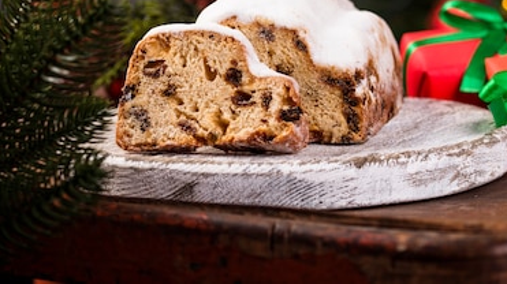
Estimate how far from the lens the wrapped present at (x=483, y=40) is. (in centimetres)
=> Around 92.9 cm.
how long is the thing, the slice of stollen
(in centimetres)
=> Around 8.5 cm, longest side.
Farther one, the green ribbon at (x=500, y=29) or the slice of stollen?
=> The green ribbon, I'd say.
